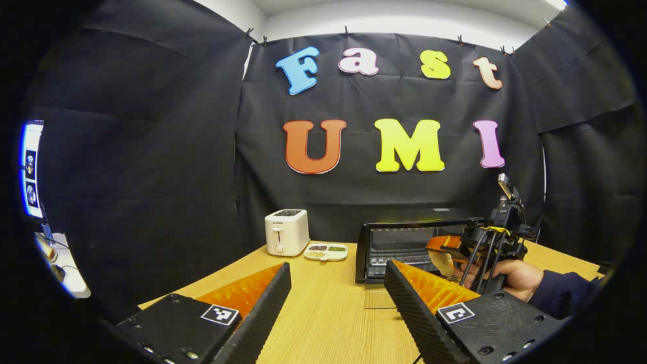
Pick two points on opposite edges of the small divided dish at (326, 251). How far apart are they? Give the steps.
Real size ~ 14.6 cm
Edge pixels: (303, 252), (348, 252)
Apparent size = 348 - 303 = 45 px
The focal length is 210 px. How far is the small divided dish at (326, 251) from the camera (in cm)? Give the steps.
Depth = focal length * real size / apparent size = 210 * 14.6 / 45 = 68.1 cm
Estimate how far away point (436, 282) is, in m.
0.099
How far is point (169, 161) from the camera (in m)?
0.574
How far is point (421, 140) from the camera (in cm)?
90.9
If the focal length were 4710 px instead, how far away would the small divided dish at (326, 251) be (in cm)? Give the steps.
Depth = focal length * real size / apparent size = 4710 * 14.6 / 45 = 1528.1 cm
